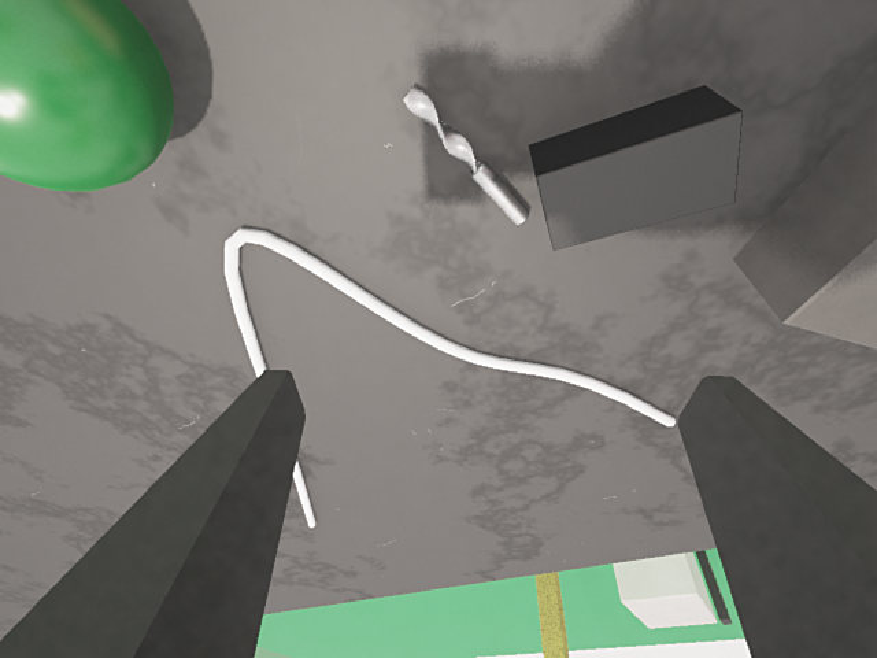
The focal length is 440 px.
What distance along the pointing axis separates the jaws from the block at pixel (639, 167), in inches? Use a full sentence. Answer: The block at pixel (639, 167) lies ahead of the gripper tips, along the gripper axis, by 3 inches.
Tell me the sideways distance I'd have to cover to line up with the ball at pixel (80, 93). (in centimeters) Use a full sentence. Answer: The lateral shift required before the jaws line up with the ball at pixel (80, 93) is 11 centimeters left.
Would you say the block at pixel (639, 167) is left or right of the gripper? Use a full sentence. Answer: For alignment with the block at pixel (639, 167), the direction of travel is right.
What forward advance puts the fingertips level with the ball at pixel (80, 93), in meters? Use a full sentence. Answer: In the pointing direction, the distance still to close between the jaws and the ball at pixel (80, 93) is 0.07 meters.
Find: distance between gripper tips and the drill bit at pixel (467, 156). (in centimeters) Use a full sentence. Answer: Measured from the fingertips, the drill bit at pixel (467, 156) is 11 centimeters away.
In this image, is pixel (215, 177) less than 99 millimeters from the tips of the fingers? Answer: no
